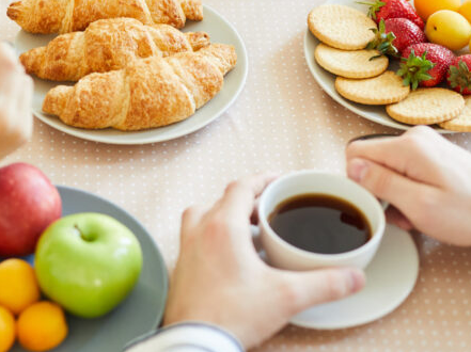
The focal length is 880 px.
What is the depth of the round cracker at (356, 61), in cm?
103.1
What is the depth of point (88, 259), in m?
0.770
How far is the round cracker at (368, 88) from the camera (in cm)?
99.8
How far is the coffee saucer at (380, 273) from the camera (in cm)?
80.6
